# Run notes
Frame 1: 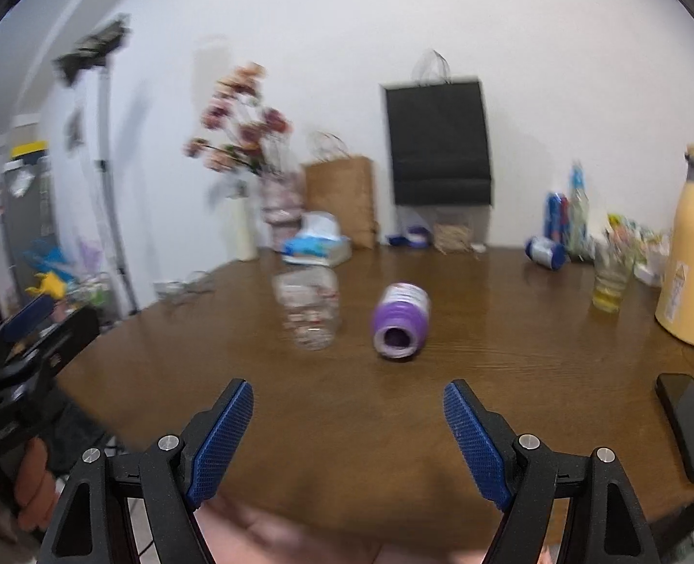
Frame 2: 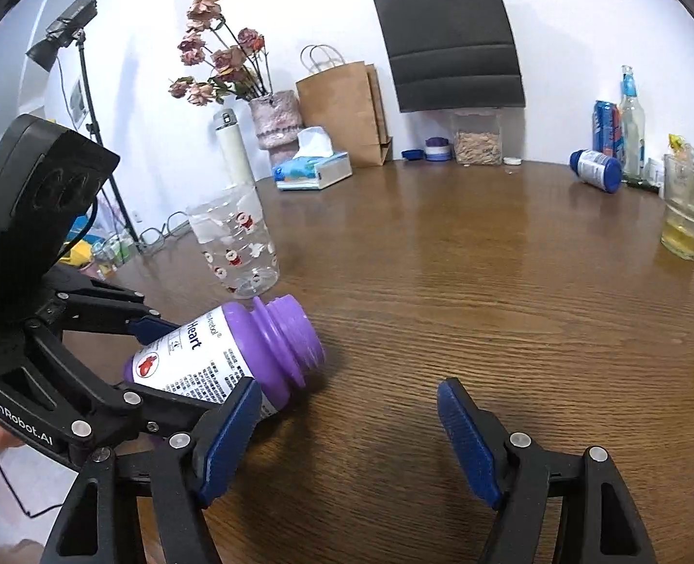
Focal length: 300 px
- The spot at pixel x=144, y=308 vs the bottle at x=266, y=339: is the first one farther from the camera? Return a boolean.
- True
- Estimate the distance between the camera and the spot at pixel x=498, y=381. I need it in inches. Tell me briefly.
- About 5.5 inches.
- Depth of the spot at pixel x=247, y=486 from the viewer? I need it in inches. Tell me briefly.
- 4.6 inches or so.
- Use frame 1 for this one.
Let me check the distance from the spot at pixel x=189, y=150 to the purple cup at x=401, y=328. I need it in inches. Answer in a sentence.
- It's about 34.6 inches.
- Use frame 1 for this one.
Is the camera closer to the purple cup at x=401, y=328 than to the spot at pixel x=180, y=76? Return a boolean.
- True
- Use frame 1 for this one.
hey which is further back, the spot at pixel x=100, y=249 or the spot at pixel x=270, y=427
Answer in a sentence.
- The spot at pixel x=100, y=249 is deeper.
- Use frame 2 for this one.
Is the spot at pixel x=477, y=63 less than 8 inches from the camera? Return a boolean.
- False
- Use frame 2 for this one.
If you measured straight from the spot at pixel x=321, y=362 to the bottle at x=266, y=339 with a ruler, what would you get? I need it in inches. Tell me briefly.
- About 1.2 inches.
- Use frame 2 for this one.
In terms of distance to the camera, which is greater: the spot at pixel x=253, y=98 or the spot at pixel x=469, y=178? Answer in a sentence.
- The spot at pixel x=253, y=98 is deeper.
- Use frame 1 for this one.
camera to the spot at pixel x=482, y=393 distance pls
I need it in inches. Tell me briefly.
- 10.1 inches, roughly.
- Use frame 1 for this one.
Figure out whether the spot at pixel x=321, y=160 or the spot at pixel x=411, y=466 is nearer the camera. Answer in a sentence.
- The nearer one is the spot at pixel x=411, y=466.
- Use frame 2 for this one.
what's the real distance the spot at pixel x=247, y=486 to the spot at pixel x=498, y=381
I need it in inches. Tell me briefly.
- 5.6 inches or so.
